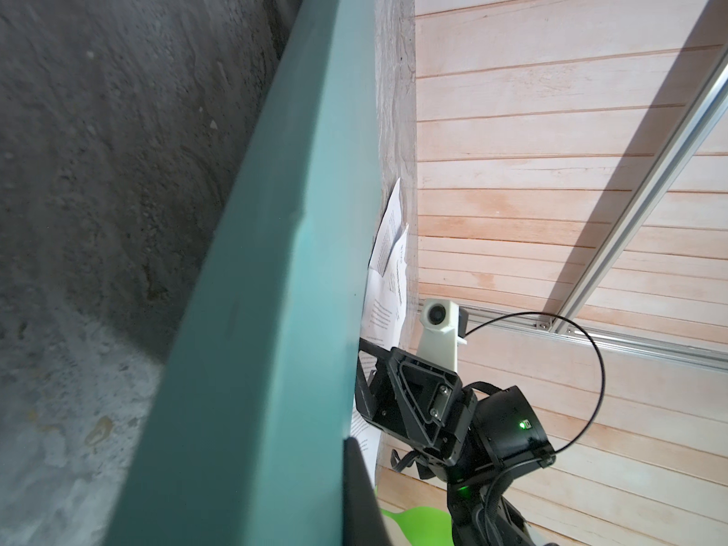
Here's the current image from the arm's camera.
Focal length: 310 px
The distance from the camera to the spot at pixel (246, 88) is 137 mm.
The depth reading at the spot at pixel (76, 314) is 82 mm.
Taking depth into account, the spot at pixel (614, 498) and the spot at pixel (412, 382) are 744 mm apart.
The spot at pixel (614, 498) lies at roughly 699 mm from the camera.
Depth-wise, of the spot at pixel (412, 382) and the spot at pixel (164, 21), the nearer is the spot at pixel (164, 21).
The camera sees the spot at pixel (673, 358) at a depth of 821 mm.
